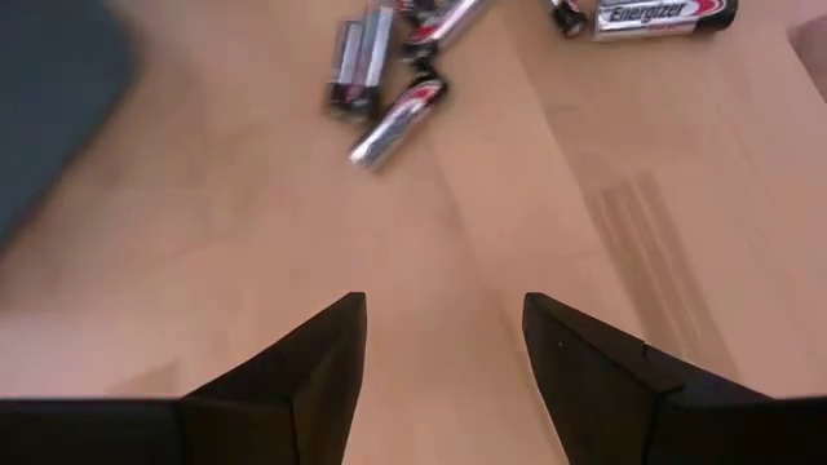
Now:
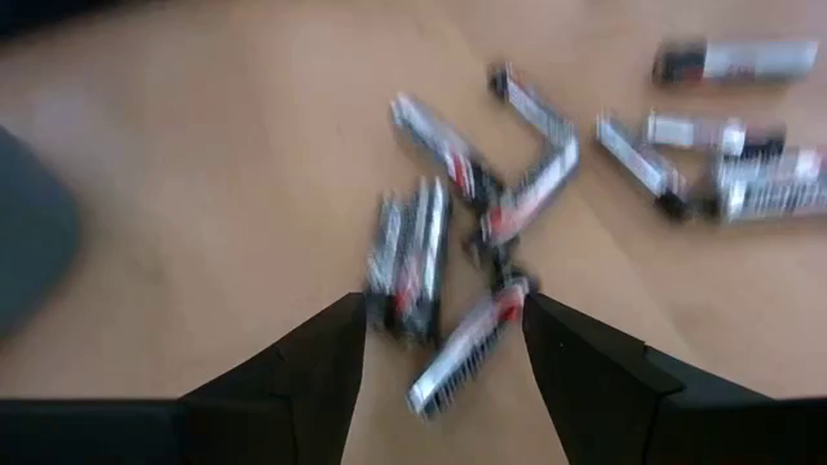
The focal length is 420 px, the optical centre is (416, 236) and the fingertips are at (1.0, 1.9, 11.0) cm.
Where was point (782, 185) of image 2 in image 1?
[646, 5]
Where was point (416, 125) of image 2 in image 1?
out of view
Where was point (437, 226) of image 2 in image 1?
[380, 36]
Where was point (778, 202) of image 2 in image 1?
[638, 19]
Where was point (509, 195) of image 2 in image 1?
[439, 9]
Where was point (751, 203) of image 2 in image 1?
[616, 18]
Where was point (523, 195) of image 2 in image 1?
[450, 9]
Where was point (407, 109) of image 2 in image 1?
out of view
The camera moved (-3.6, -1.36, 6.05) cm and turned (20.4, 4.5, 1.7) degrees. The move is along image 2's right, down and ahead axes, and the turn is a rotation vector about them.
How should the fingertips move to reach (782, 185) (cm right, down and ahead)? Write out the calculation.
In image 1: (646, 5)
Lens distortion: small
Corrected for the turn = (646, 5) rotated by (-20.4, -4.5, -1.7) degrees = (578, 173)
Shift in x = 578 - 782 = -204 px
Pixels from centre = 578 - 416 = 162 px
Depth = (focal length * move right - pixels from centre * move ahead) / shift = (420 * (-3.6) - 162 * 6.05) / (-204) = (-1512 - 980.1) / (-204) = -2492.1 / (-204) = 12.2 cm
Right of the camera ~ 10.8 cm
Down from the camera ~ -1.5 cm
Offset = (right, down, depth) - fingertips = (10.8, -1.5, 12.2) - (1.0, 1.9, 11.0) = (9.8, -3.4, 1.2) cm
Between the fingers? no
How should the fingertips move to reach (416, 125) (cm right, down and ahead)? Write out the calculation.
In image 1: out of view, so can't triangulate
Depth by eye ~ 14.7 cm
Right of the camera = (x - centre x) * depth / focal length = (416 - 416) * 14.7 / 420 = 0.0 cm
Down from the camera = (y - centre y) * depth / focal length = (125 - 236) * 14.7 / 420 = -3.9 cm
Offset = (right, down, depth) - fingertips = (0.0, -3.9, 14.7) - (1.0, 1.9, 11.0) = (-1.0, -5.8, 3.7) cm
Between the fingers? no
